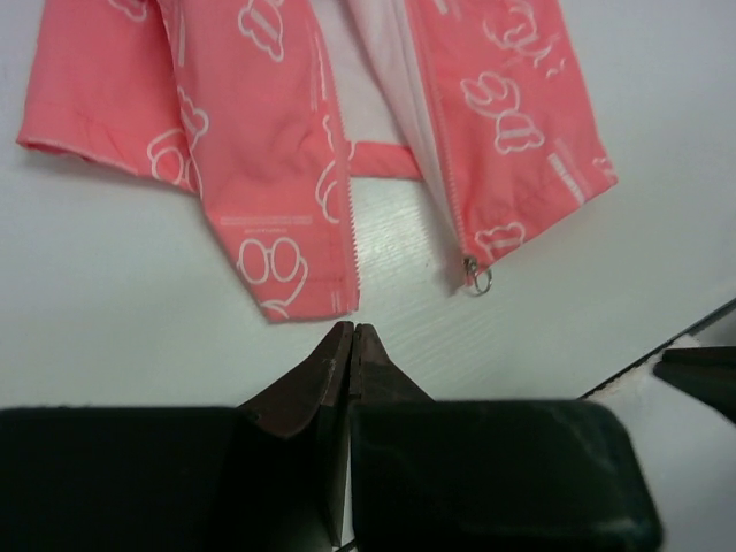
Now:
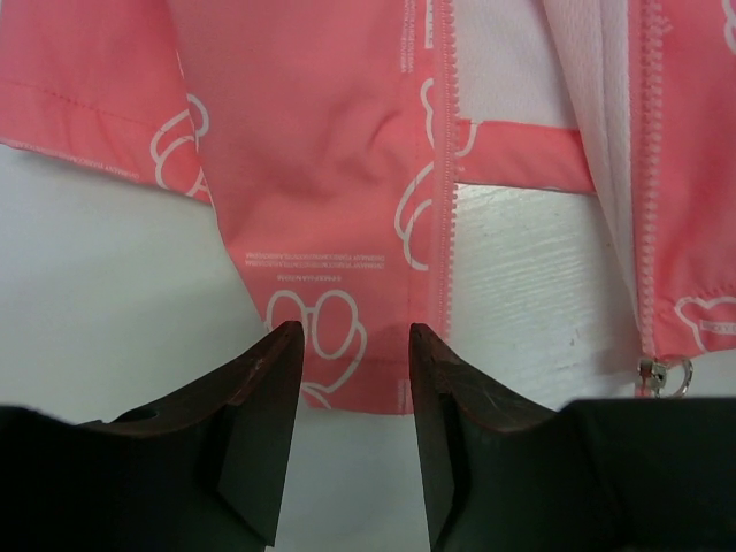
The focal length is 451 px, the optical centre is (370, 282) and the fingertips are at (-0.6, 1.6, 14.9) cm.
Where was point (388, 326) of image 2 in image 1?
[319, 258]
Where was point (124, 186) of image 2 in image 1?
[118, 182]
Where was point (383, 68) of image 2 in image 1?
[303, 106]
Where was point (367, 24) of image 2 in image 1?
[293, 82]
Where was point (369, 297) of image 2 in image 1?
[305, 241]
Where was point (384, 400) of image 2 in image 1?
[323, 306]
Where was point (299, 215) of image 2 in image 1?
[256, 192]
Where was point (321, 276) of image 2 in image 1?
[273, 229]
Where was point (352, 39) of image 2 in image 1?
[286, 88]
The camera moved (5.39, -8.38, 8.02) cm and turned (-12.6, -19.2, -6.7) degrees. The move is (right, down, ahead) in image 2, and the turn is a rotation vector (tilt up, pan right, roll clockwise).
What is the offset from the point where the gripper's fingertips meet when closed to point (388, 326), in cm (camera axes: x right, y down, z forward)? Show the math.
In image 1: (319, 258)
Lens distortion: small
Corrected for the turn = (319, 258) rotated by (12.6, 19.2, 6.7) degrees = (483, 156)
Disparity in y = 156 - 326 = -170 px
Pixels from centre = 156 - 282 = -126 px
Depth = (focal length * move down - pixels from centre * move ahead) / disparity = (451 * (-8.38) - (-126) * 8.02) / (-170) = (-3779.38 - (-1010.52)) / (-170) = -2768.86 / (-170) = 16.3 cm
Right of the camera = (x - centre x) * depth / focal length = (388 - 370) * 16.3 / 451 = 0.7 cm
Down from the camera = (y - centre y) * depth / focal length = (326 - 282) * 16.3 / 451 = 1.6 cm
Offset = (right, down, depth) - fingertips = (0.7, 1.6, 16.3) - (-0.6, 1.6, 14.9) = (1.3, 0.0, 1.4) cm
Between the fingers? maybe
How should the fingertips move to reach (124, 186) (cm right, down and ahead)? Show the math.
In image 1: (118, 182)
Lens distortion: small
Corrected for the turn = (118, 182) rotated by (12.6, 19.2, 6.7) degrees = (297, 69)
Disparity in x = 297 - 124 = 173 px
Pixels from centre = 297 - 370 = -73 px
Depth = (focal length * move right - pixels from centre * move ahead) / disparity = (451 * 5.39 - (-73) * 8.02) / 173 = (2430.89 - (-585.46)) / 173 = 3016.35 / 173 = 17.4 cm
Right of the camera: about -9.6 cm
Down from the camera: about -3.7 cm
Offset = (right, down, depth) - fingertips = (-9.6, -3.7, 17.4) - (-0.6, 1.6, 14.9) = (-9.0, -5.3, 2.5) cm
Between the fingers? no
